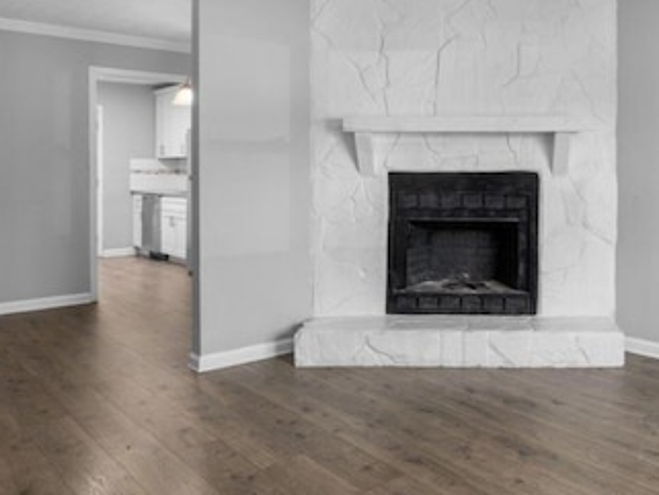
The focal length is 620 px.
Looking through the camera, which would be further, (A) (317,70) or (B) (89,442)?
(A) (317,70)

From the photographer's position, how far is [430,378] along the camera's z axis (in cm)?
366

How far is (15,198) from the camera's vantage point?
5672 millimetres

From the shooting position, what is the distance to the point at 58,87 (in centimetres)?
574

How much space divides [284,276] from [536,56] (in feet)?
7.49

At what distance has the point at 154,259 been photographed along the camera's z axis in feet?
28.6

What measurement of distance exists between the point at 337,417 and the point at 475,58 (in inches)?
98.7

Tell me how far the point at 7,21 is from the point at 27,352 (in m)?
2.84

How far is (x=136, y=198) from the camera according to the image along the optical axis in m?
9.15

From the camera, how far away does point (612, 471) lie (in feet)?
8.14

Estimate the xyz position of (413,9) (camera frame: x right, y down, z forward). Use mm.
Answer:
(586, -1646, 4080)

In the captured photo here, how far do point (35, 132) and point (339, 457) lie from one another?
4.39m

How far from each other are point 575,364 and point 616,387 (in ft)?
1.21

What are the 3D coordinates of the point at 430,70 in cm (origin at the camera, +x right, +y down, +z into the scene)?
(70, -122, 411)

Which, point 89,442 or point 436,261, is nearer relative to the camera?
point 89,442

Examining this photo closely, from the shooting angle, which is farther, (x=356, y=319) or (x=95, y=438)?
(x=356, y=319)

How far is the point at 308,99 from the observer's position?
4.21 m

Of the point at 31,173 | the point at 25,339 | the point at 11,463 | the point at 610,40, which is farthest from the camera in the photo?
the point at 31,173

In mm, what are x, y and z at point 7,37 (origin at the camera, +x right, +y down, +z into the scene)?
(-2709, -1803, 5477)

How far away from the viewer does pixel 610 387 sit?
3.40m

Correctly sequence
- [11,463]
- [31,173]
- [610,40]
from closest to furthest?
[11,463]
[610,40]
[31,173]

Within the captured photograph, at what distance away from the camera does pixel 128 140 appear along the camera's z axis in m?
9.00

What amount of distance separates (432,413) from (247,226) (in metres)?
1.69
